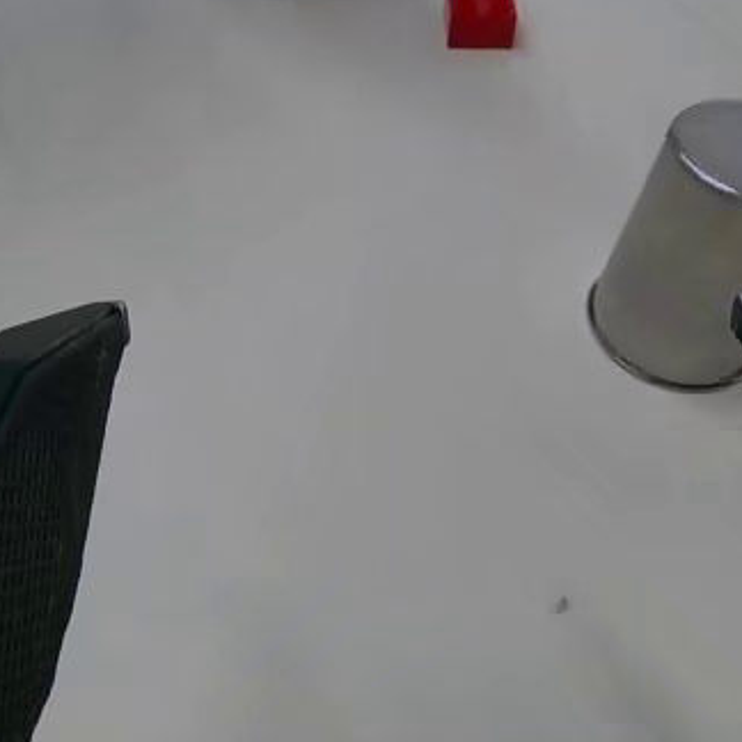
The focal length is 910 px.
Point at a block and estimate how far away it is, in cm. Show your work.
Position in the image: (484, 10)
Endpoints: (447, 12), (516, 12)
Span in pixels = 516 - 447 = 69 px
Actual span ≈ 3.2 cm
Distance from the camera = focal length * actual span / span in pixels = 910 * 3.2 / 69 = 42.2 cm
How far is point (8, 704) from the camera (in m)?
0.07
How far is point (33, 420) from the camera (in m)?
0.07
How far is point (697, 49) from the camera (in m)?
0.42
